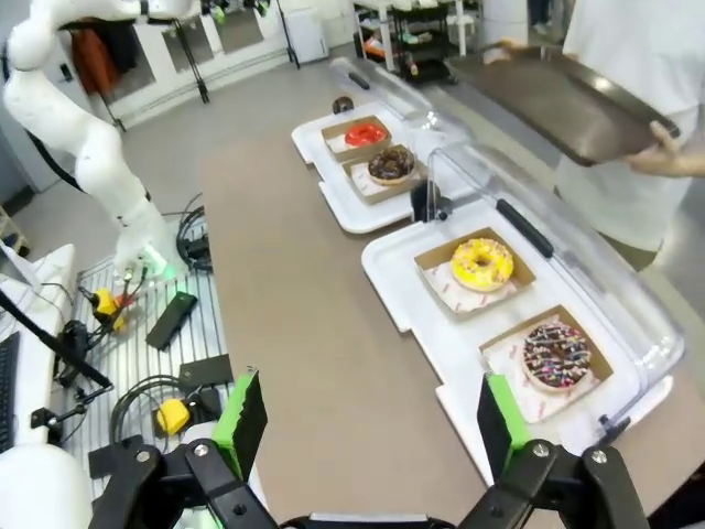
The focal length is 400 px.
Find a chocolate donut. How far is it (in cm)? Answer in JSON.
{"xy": [556, 353], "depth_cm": 45.6}
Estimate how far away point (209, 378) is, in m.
0.73
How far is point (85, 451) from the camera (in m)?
0.66
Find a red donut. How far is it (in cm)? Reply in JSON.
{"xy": [364, 135], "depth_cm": 87.6}
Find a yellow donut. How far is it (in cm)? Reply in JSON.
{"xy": [480, 263], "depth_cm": 60.2}
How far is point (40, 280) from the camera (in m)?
0.94
